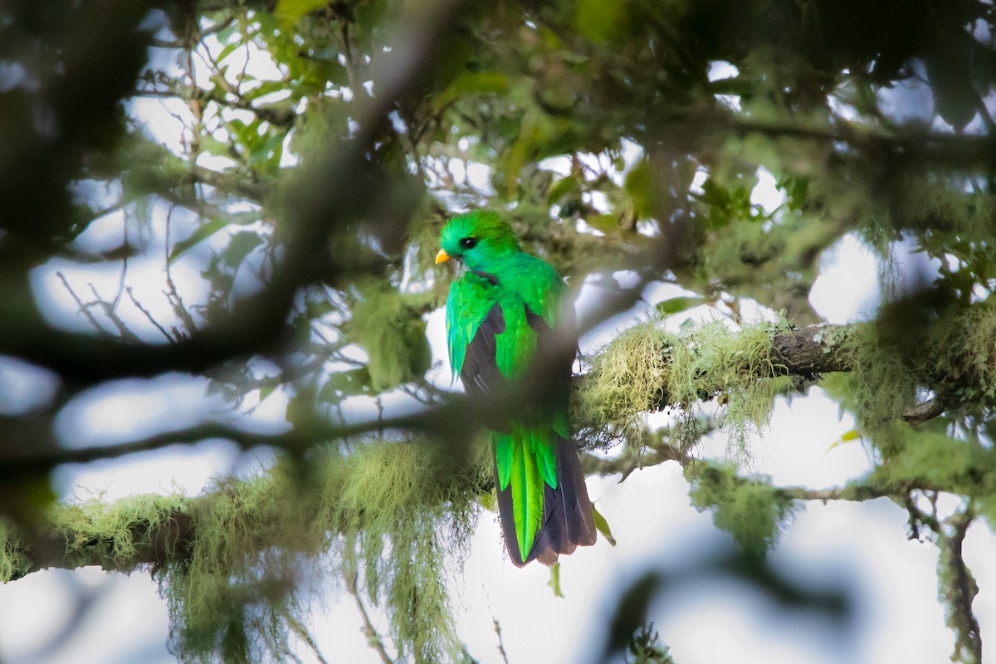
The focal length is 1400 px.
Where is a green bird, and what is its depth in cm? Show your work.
Pixel: (505, 353)
Edges: (481, 213), (556, 559)
Apparent size = √((556 − 481)² + (559 − 213)²) = 354 px
Real size ≈ 35.0 cm
Depth = focal length × real size ÷ apparent size = 1400 × 35.0 ÷ 354 = 138.4 cm
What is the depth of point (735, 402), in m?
1.284
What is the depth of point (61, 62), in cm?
64.4
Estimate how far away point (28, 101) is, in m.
0.642
